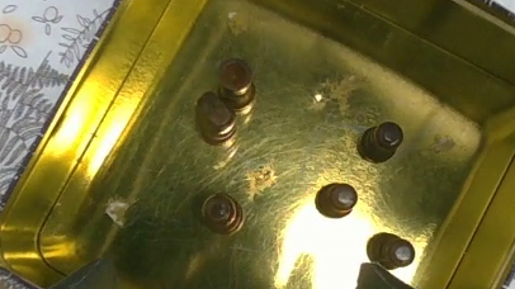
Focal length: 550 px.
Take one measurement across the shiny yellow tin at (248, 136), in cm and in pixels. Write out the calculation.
True size ~ 16.8 cm
Edge pixels: (95, 47), (503, 283)
Size in pixels = sqrt((503 - 95)**2 + (283 - 47)**2) = 471 px
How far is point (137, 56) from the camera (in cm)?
23.2
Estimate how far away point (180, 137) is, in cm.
24.4
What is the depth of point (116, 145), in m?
0.24
